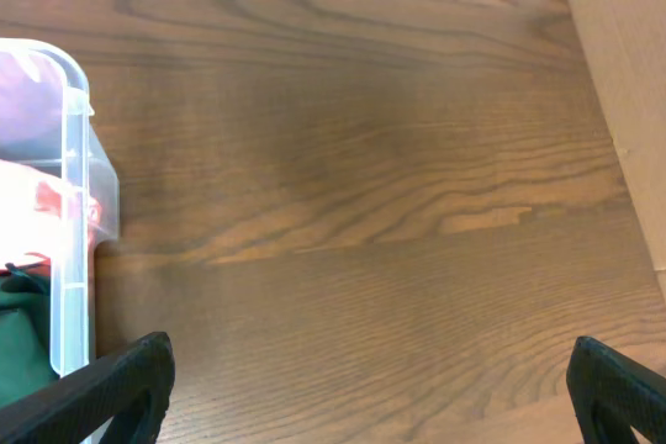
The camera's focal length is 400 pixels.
**Figure out the three-component gripper-frame offset to the container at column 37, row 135. Answer in cm. Tell me briefly.**
Approximately 24.6 cm left, 0.7 cm up and 21.8 cm forward.

